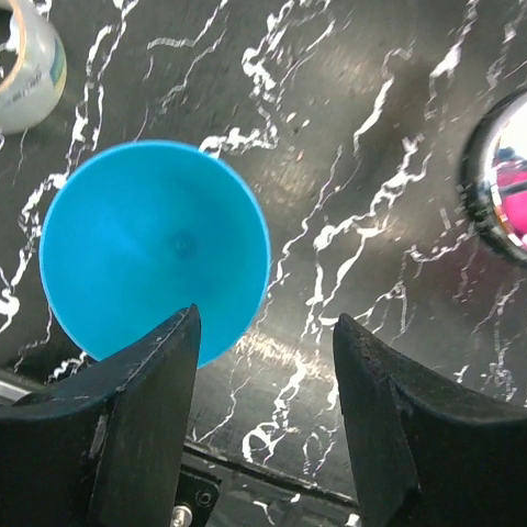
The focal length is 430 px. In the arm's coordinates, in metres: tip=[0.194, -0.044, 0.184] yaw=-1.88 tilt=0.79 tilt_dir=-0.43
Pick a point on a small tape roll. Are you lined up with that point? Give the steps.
Small tape roll: at (20, 103)
Spot straight below the gripper: (241, 271)
Gap right in the image ≈ -0.139 m
Gap up in the image ≈ 0.111 m
Image right, in the arm's axes = (cos(yaw), sin(yaw)) = (cos(-1.88), sin(-1.88)) = (-0.304, -0.953)
Image up, in the arm's axes = (-sin(yaw), cos(yaw)) = (0.953, -0.304)
Move = gap right × image right + gap up × image up = -0.139 × (-0.304, -0.953) + 0.111 × (0.953, -0.304) = (0.148, 0.099) m
Target = tip + move = (0.194, -0.044) + (0.148, 0.099) = (0.342, 0.055) m
Length of the move = √(0.148² + 0.099²) = 0.178 m
Lined up (within 0.02 m)? 0.178 ≥ 0.02, so no
